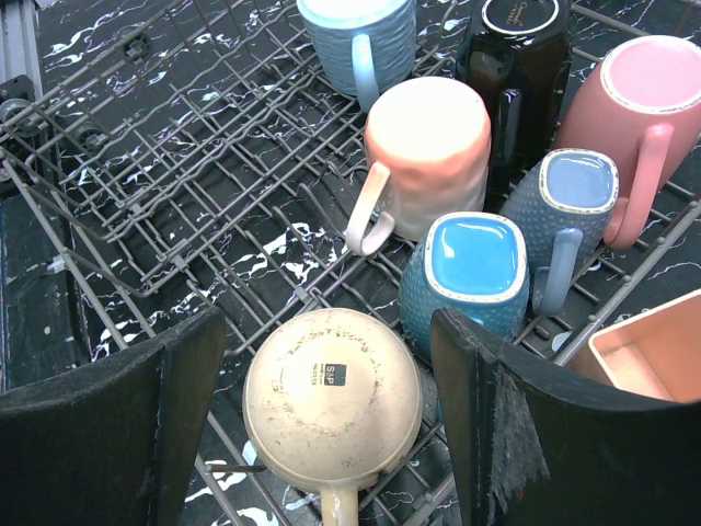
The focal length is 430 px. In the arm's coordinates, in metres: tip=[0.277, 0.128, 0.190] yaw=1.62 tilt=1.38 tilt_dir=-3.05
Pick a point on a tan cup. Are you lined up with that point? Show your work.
Tan cup: at (332, 389)
Spot straight below the gripper: (360, 369)
Gap right in the picture ≈ -0.014 m
Gap up in the picture ≈ -0.009 m
Picture right, in the arm's axes = (cos(yaw), sin(yaw)) = (cos(1.62), sin(1.62)) = (-0.049, 0.999)
Picture up, in the arm's axes = (-sin(yaw), cos(yaw)) = (-0.999, -0.049)
Move = gap right * picture right + gap up * picture up = -0.014 * (-0.049, 0.999) + (-0.009) * (-0.999, -0.049) = (0.010, -0.014) m
Target = tip + move = (0.277, 0.128) + (0.010, -0.014) = (0.287, 0.114) m
Length of the move = sqrt(0.010^2 + (-0.014)^2) = 0.017 m
Lined up (within 0.02 m)? 0.017 < 0.02, so yes
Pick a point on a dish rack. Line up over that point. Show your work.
Dish rack: at (200, 191)
Spot straight below the gripper: (360, 369)
Gap right in the picture ≈ -0.165 m
Gap up in the picture ≈ 0.204 m
Picture right, in the arm's axes = (cos(yaw), sin(yaw)) = (cos(1.62), sin(1.62)) = (-0.049, 0.999)
Picture up, in the arm's axes = (-sin(yaw), cos(yaw)) = (-0.999, -0.049)
Move = gap right * picture right + gap up * picture up = -0.165 * (-0.049, 0.999) + 0.204 * (-0.999, -0.049) = (-0.196, -0.175) m
Target = tip + move = (0.277, 0.128) + (-0.196, -0.175) = (0.081, -0.047) m
Length of the move = sqrt((-0.196)^2 + (-0.175)^2) = 0.263 m
Lined up before the move (within 0.02 m)? 0.263 >= 0.02, so no
